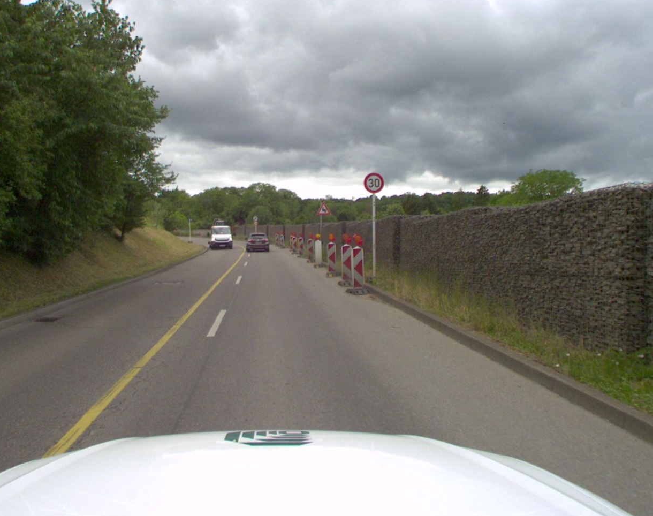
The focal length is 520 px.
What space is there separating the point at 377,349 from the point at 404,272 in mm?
6266

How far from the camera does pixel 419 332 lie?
8518 mm

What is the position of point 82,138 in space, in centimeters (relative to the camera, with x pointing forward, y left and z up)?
(1328, 670, 322)

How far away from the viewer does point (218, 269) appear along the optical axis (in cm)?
2381

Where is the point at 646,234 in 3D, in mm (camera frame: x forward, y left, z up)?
(6152, -3409, 274)

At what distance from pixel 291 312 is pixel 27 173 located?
19.3 feet

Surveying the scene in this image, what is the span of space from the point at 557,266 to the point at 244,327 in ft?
15.9

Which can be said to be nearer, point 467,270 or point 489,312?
point 489,312

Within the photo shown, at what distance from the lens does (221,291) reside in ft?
47.1

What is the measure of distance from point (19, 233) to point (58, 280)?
2.62 m

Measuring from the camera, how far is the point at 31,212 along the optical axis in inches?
560

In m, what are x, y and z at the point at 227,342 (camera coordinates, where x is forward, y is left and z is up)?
(7.50, 1.48, -1.21)

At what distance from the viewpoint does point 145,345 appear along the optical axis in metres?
7.23

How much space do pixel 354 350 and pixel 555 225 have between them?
323 centimetres

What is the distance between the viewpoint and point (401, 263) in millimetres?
14689

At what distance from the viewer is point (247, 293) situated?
14.1 metres

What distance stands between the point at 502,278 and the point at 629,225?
115 inches

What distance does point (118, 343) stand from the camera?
734cm

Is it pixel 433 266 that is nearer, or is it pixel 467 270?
pixel 467 270

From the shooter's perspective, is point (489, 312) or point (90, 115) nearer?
point (489, 312)

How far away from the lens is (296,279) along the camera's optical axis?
18.1 metres

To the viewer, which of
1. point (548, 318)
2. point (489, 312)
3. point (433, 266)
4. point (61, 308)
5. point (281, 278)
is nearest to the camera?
point (548, 318)

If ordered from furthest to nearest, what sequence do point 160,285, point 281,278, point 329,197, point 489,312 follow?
point 329,197
point 281,278
point 160,285
point 489,312
